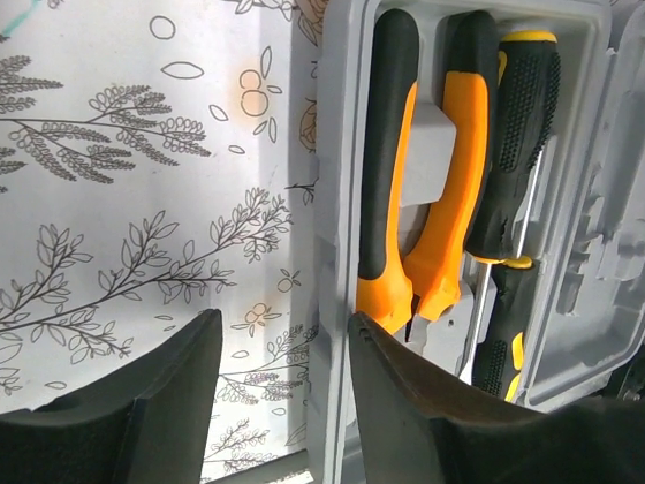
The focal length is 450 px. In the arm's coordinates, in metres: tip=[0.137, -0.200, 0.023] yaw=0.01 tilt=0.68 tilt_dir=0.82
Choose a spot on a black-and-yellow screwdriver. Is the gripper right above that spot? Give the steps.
Black-and-yellow screwdriver: pixel (528, 53)
Going straight down, the gripper lands at: (261, 300)
Gap right in the image ≈ 0.090 m
Gap up in the image ≈ 0.083 m
Image right, in the arm's axes = (cos(yaw), sin(yaw)) = (cos(0.01), sin(0.01)) = (1.000, 0.010)
Image up, in the arm's axes = (-sin(yaw), cos(yaw)) = (-0.010, 1.000)
Move = gap right · image right + gap up · image up = 0.090 · (1.000, 0.010) + 0.083 · (-0.010, 1.000) = (0.089, 0.084) m
New position = tip + move = (0.137, -0.200) + (0.089, 0.084) = (0.226, -0.116) m
Length of the move = √(0.089² + 0.084²) = 0.122 m
Lined up (within 0.02 m)? 0.122 ≥ 0.02, so no
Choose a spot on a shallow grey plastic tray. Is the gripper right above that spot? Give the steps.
Shallow grey plastic tray: pixel (592, 234)
Going straight down, the gripper lands at: (261, 300)
Gap right in the image ≈ 0.189 m
Gap up in the image ≈ -0.003 m
Image right, in the arm's axes = (cos(yaw), sin(yaw)) = (cos(0.01), sin(0.01)) = (1.000, 0.010)
Image up, in the arm's axes = (-sin(yaw), cos(yaw)) = (-0.010, 1.000)
Move = gap right · image right + gap up · image up = 0.189 · (1.000, 0.010) + (-0.003) · (-0.010, 1.000) = (0.189, -0.001) m
New position = tip + move = (0.137, -0.200) + (0.189, -0.001) = (0.326, -0.201) m
Length of the move = √(0.189² + (-0.001)²) = 0.189 m
Lined up (within 0.02 m)? 0.189 ≥ 0.02, so no
